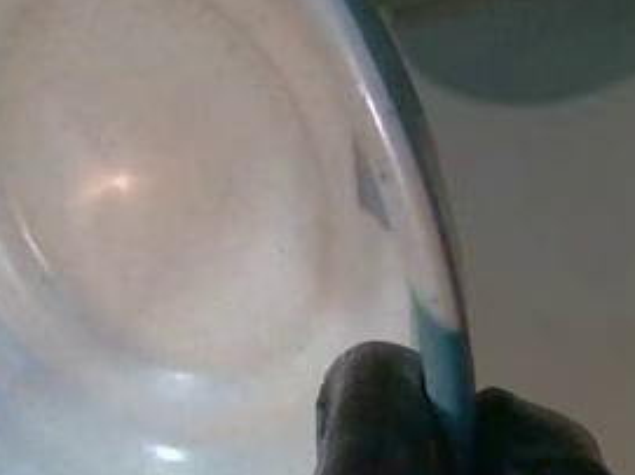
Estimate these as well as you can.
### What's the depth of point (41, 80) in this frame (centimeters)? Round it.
Approximately 15 cm.

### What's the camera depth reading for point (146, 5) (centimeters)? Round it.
Approximately 13 cm.

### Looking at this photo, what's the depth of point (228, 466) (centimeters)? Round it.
Approximately 15 cm.

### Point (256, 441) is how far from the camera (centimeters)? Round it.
Approximately 15 cm.

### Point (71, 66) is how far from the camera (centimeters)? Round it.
Approximately 15 cm.

